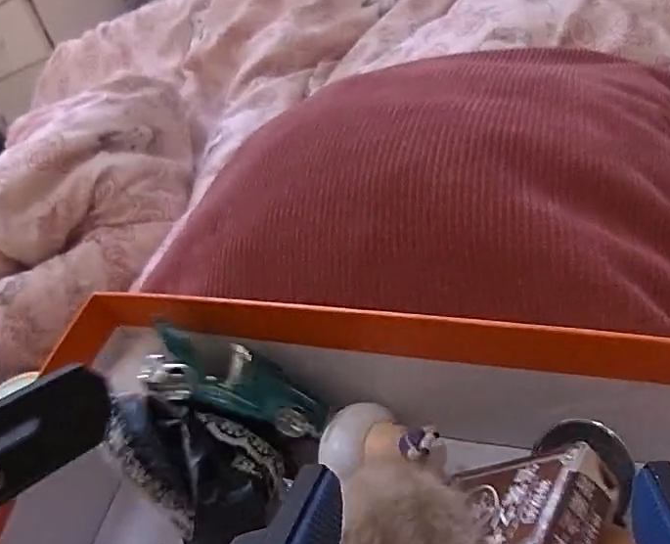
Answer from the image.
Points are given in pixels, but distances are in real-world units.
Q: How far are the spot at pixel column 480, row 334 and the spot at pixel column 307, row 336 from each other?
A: Approx. 2.3 inches
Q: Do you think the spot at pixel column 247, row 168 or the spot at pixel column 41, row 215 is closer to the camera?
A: The spot at pixel column 247, row 168
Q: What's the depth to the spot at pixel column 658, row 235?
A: Approx. 8.9 inches
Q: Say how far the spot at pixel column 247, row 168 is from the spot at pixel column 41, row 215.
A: Approx. 11.6 inches
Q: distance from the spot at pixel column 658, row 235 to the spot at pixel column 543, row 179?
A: Approx. 2.2 inches
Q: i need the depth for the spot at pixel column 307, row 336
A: Approx. 7.7 inches
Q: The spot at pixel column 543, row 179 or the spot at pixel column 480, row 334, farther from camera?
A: The spot at pixel column 543, row 179
